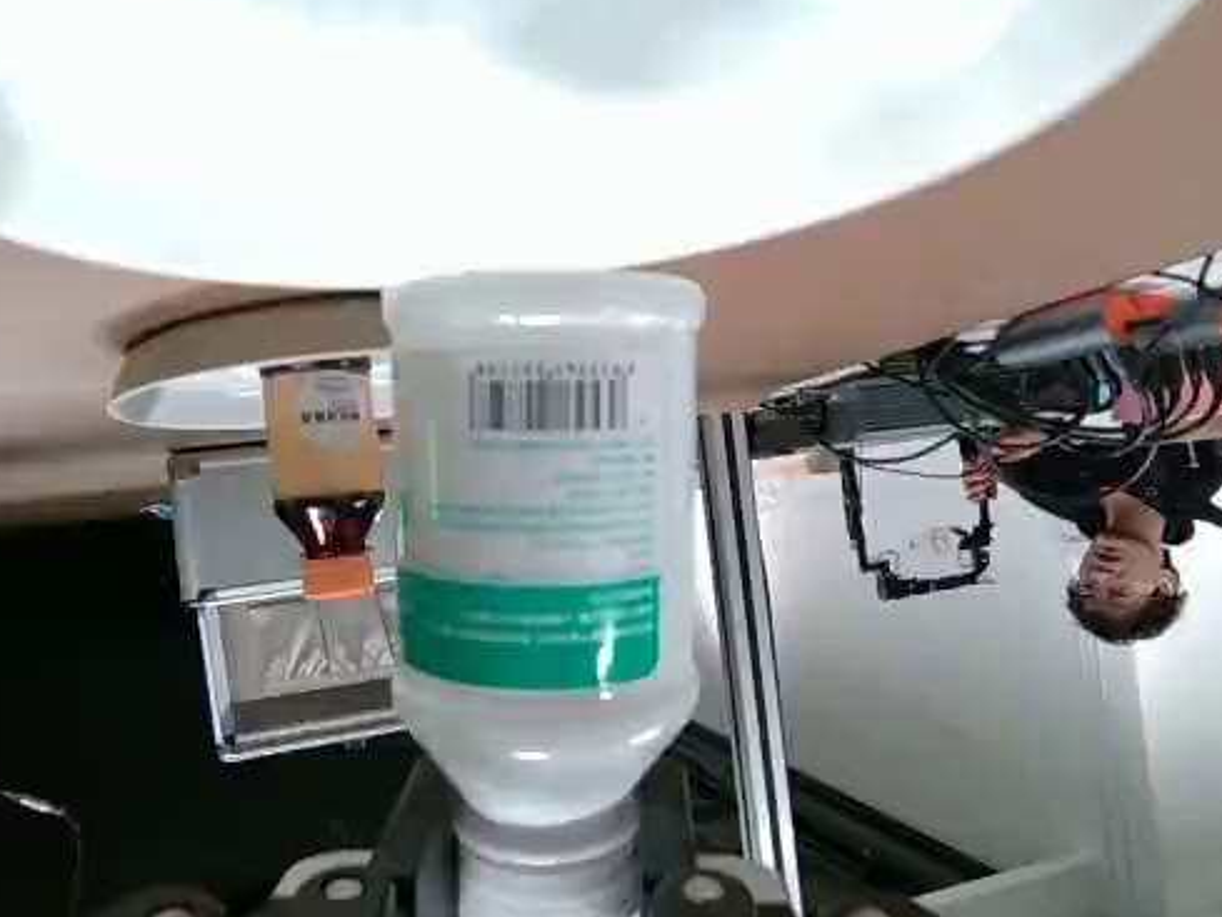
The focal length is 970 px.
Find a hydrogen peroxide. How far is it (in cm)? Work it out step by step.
Pixel: (546, 558)
Edge pixels: (398, 632), (693, 632)
Size in the image = 693 - 398 = 295 px
Physical size ≈ 4.1 cm
Distance = focal length × physical size / size in the image = 970 × 4.1 / 295 = 13.5 cm
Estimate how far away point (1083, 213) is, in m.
0.339
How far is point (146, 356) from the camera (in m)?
0.335
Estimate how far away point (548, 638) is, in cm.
12.6
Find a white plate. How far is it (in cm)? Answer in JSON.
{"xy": [526, 58], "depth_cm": 15.9}
